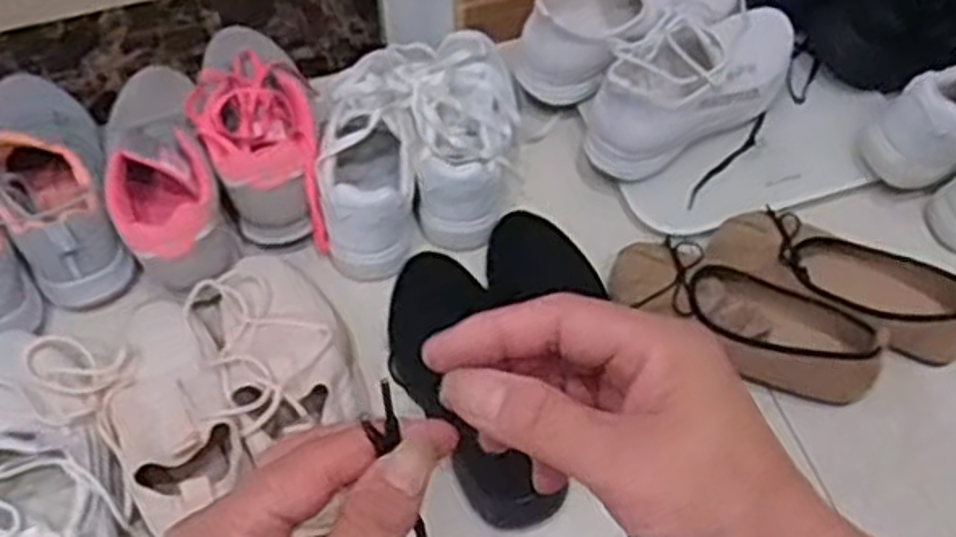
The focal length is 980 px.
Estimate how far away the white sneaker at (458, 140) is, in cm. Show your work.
Edge pixels: (458, 31), (474, 250)
Physical size parallel to the image plane ≈ 20.1 cm
Size in pixels = sqrt((474 - 458)^2 + (250 - 31)^2) = 220 px
Depth = focal length * physical size / size in pixels = 980 * 20.1 / 220 = 89.5 cm
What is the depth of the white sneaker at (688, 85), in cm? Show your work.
Edge pixels: (583, 144), (792, 25)
Physical size parallel to the image plane ≈ 22.5 cm
Size in pixels = sqrt((792 - 583)^2 + (144 - 25)^2) = 241 px
Depth = focal length * physical size / size in pixels = 980 * 22.5 / 241 = 91.5 cm
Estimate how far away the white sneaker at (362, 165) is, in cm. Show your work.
Edge pixels: (362, 58), (373, 281)
Physical size parallel to the image plane ≈ 19.9 cm
Size in pixels = sqrt((373 - 362)^2 + (281 - 58)^2) = 223 px
Depth = focal length * physical size / size in pixels = 980 * 19.9 / 223 = 87.5 cm
